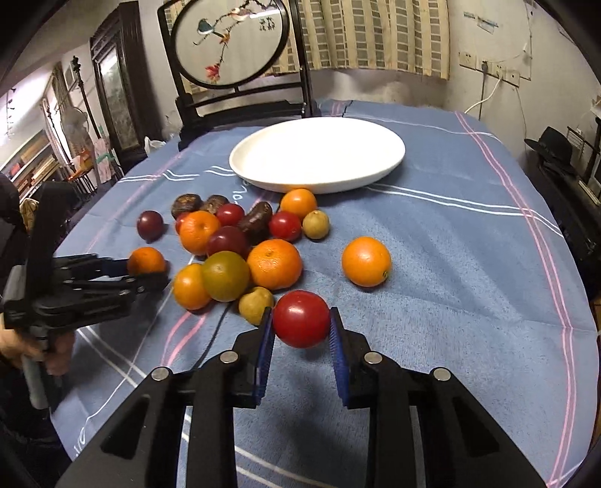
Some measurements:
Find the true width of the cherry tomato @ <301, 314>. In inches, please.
1.1 inches
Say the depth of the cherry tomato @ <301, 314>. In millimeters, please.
106 millimeters
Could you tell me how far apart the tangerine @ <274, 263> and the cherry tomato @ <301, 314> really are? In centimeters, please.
7.0 centimeters
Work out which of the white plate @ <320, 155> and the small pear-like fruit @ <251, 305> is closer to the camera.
The small pear-like fruit
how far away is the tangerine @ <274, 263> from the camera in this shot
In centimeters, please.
17.0 centimeters
